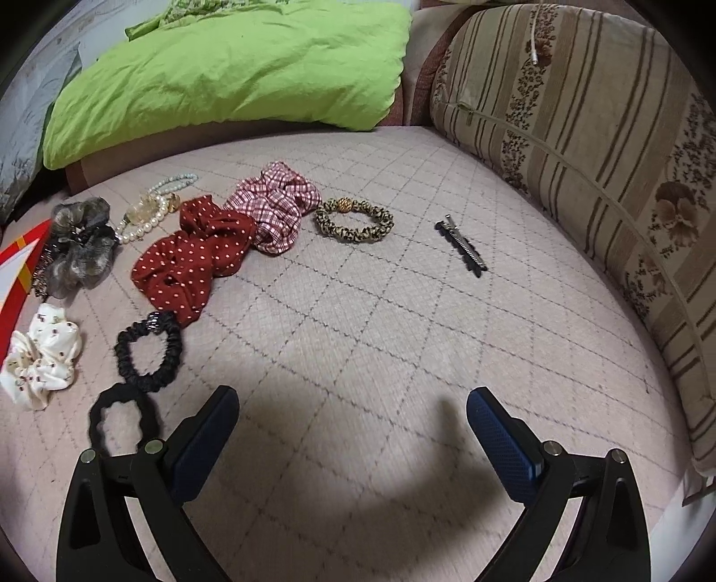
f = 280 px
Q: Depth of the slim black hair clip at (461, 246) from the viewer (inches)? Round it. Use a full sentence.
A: The slim black hair clip at (461, 246) sits 8 inches from the camera.
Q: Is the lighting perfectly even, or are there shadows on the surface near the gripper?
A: The lighting is uneven, with soft dark shadows on the surface near the gripper.
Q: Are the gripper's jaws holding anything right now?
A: No, there is nothing between the gripper's jaws.
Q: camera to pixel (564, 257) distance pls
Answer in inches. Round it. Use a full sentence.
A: From the lens, pixel (564, 257) is about 8 inches away.
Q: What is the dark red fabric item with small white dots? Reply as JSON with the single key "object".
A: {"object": "scrunchie"}
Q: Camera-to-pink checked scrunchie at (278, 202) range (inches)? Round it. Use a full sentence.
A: In camera coordinates, the pink checked scrunchie at (278, 202) has a depth of 7 inches.
